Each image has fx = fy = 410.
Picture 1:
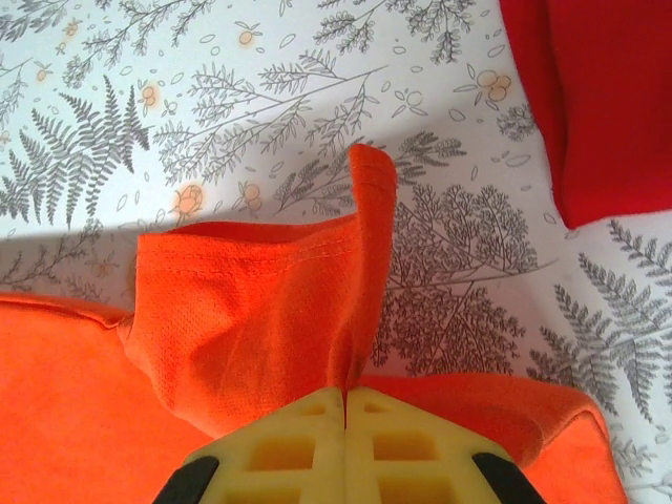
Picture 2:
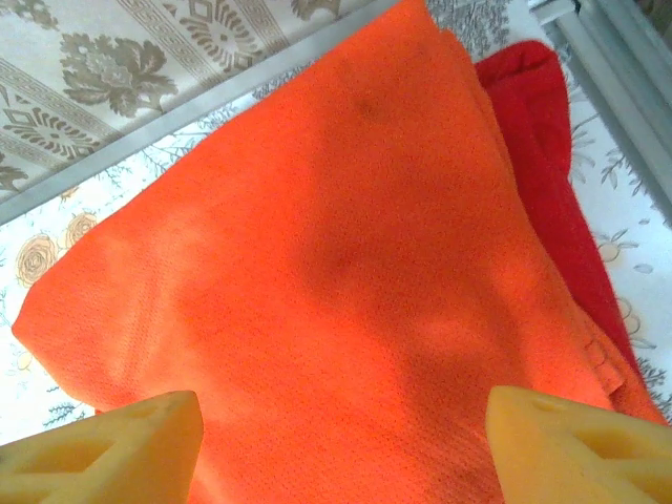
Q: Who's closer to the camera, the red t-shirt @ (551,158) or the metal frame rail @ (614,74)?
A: red t-shirt
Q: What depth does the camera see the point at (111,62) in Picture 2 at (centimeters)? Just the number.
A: 24.7
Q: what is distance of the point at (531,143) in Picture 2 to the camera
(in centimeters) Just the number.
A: 15.8
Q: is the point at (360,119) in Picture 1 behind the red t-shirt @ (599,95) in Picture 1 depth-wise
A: Yes.
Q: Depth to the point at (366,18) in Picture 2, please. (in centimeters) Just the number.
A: 25.2
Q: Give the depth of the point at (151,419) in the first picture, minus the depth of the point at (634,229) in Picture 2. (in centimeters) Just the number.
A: 8.7
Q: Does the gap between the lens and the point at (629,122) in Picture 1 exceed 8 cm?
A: Yes.
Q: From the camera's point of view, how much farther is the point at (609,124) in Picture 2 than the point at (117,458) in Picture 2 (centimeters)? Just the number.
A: 12.1
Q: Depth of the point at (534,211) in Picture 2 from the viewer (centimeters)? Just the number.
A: 15.3
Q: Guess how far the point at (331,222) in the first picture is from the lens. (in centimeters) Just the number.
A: 21.6
